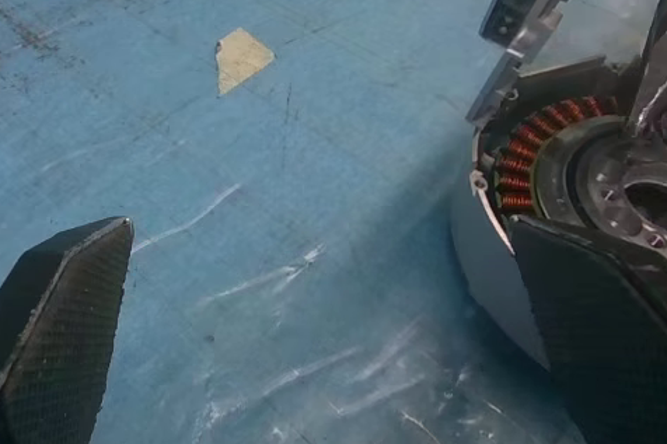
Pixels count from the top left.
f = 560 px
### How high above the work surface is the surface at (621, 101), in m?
It's 0.027 metres up.

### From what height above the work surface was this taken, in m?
The camera is at 0.132 metres.

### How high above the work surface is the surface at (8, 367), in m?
It's 0.073 metres up.

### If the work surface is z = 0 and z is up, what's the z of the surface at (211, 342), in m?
It's 0.000 metres up.

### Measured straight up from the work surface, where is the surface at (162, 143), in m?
Its height is 0.000 metres.

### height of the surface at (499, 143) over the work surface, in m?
It's 0.024 metres up.

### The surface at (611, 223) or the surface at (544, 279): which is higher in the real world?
It's the surface at (544, 279).

